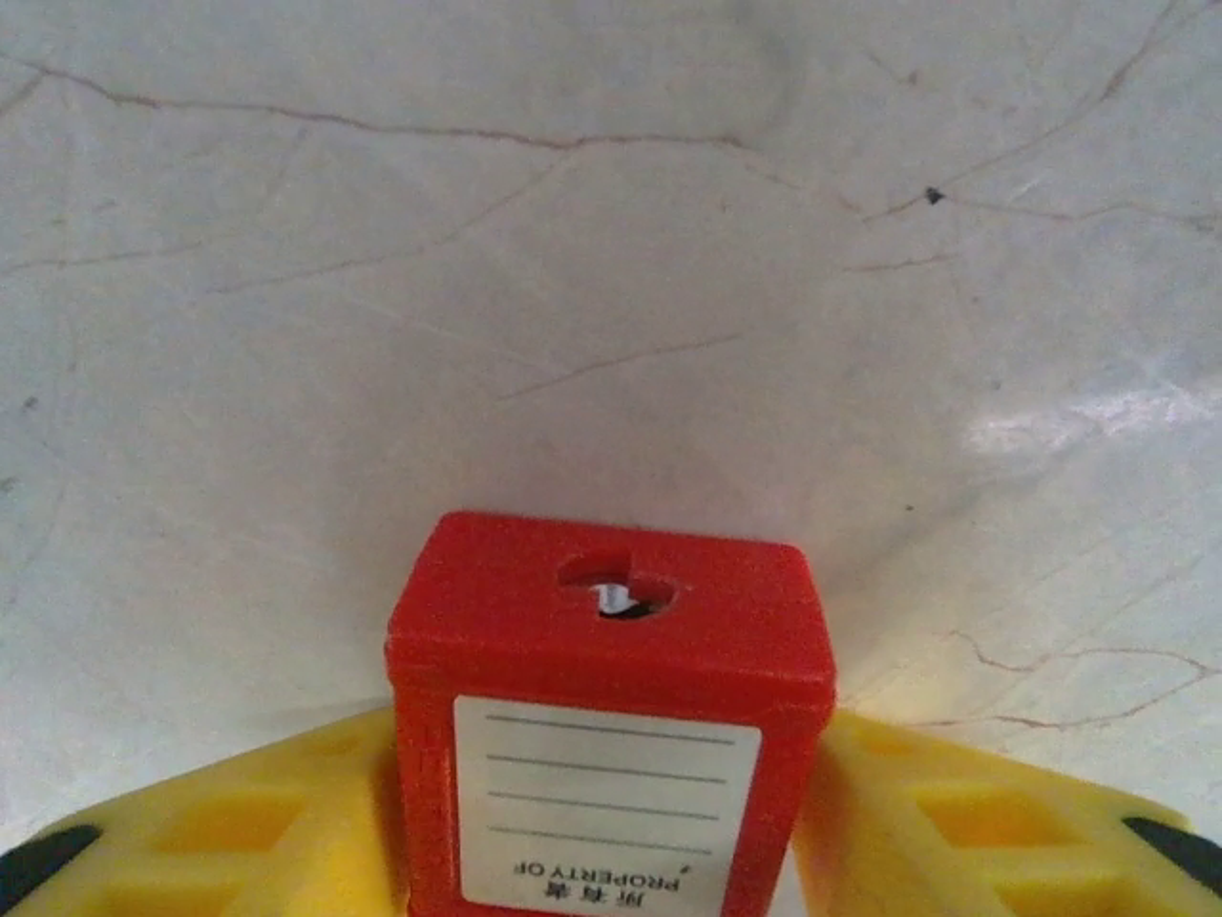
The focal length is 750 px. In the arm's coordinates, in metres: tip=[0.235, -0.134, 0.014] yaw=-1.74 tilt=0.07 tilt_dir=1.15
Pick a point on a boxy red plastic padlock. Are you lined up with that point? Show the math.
Boxy red plastic padlock: at (611, 612)
Going straight down, the gripper lands at: (606, 744)
Offset right in the picture ≈ 0.001 m
Offset up in the picture ≈ 0.029 m
Picture right, in the arm's axes = (cos(yaw), sin(yaw)) = (cos(-1.74), sin(-1.74)) = (-0.168, -0.986)
Picture up, in the arm's axes = (-sin(yaw), cos(yaw)) = (0.986, -0.168)
Move = offset right * picture right + offset up * picture up = 0.001 * (-0.168, -0.986) + 0.029 * (0.986, -0.168) = (0.028, -0.006) m
Goal = tip + move = (0.235, -0.134) + (0.028, -0.006) = (0.263, -0.140) m
Length of the move = sqrt(0.028^2 + (-0.006)^2) = 0.029 m
Lined up (within 0.02 m)? 0.029 >= 0.02, so no
